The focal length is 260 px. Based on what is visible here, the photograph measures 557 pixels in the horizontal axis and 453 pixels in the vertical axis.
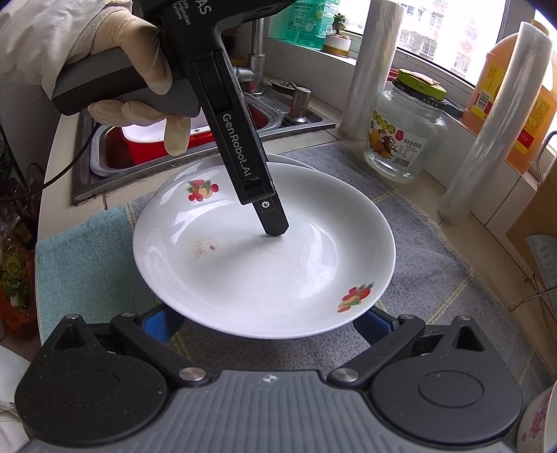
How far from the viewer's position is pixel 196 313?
0.358ft

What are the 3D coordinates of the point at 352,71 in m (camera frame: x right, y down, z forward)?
(0.162, -0.324, 0.410)

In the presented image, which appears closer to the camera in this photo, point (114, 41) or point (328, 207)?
point (114, 41)

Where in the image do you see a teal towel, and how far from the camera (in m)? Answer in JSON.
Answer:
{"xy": [87, 265], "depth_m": 0.198}

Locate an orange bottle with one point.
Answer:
(491, 74)

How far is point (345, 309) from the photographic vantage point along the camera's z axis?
118 millimetres

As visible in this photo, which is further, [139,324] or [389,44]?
[389,44]

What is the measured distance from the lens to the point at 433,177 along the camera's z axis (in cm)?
36.6

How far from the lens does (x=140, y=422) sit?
3.7 cm

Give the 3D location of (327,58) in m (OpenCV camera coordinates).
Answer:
(0.121, -0.378, 0.442)

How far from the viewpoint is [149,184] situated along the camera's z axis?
276 mm

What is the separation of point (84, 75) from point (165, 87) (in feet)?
0.215

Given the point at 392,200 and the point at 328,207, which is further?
the point at 392,200

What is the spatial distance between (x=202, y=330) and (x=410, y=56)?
60.5 centimetres

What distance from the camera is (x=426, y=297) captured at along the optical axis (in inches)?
8.54

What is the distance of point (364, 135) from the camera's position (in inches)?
15.50

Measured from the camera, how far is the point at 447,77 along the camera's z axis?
0.343 m

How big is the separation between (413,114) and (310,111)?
8.66 inches

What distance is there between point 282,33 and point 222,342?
0.719 meters
